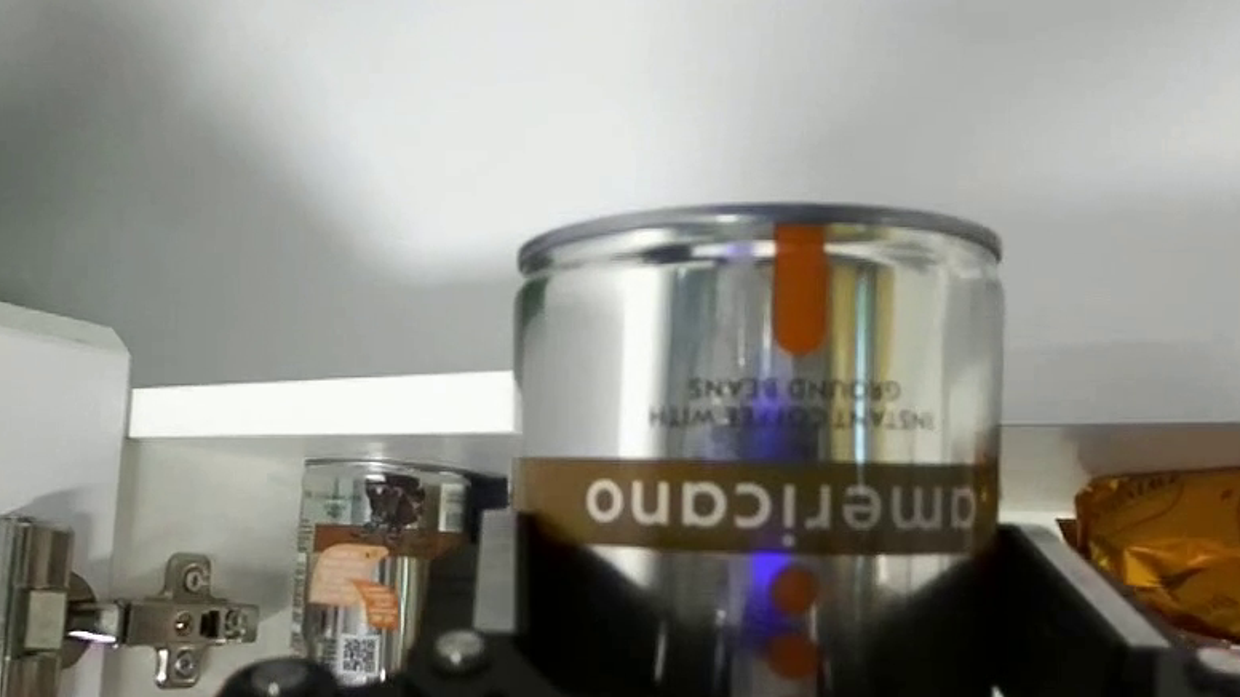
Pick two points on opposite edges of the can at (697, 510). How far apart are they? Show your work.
Physical span ≈ 6.7 cm
Edges: (515, 505), (996, 520)
Apparent span = √((996 − 515)² + (520 − 505)²) = 481 px
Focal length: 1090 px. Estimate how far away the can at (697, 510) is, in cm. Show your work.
Depth = focal length × physical span / apparent span = 1090 × 6.7 / 481 = 15.2 cm
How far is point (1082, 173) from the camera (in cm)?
48.3
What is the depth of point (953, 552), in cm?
14.7
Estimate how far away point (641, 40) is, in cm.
61.4
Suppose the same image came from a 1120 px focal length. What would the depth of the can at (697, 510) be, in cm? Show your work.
Depth = focal length × physical span / apparent span = 1120 × 6.7 / 481 = 15.6 cm
